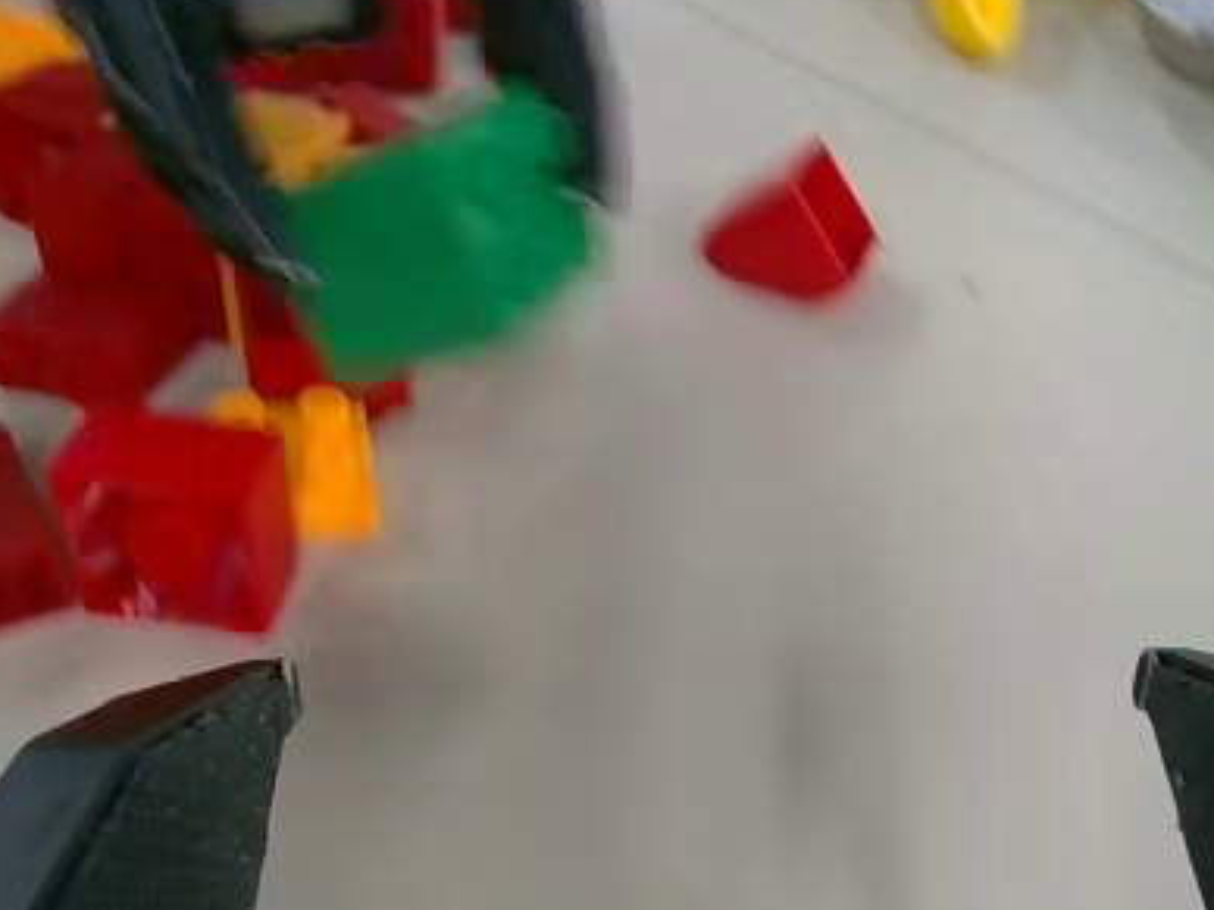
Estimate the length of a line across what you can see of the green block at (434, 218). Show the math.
True size ≈ 3.2 cm
Endpoints: (400, 140), (487, 341)
Size in the image = √((487 − 400)² + (341 − 140)²) = 219 px
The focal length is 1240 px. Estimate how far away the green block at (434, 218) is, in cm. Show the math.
Depth = focal length × true size / size in the image = 1240 × 3.2 / 219 = 18.1 cm
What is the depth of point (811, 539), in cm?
24.3
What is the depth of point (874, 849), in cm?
18.9
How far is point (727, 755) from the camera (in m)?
0.201
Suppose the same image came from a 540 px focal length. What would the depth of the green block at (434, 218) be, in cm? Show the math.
Depth = focal length × true size / size in the image = 540 × 3.2 / 219 = 7.9 cm
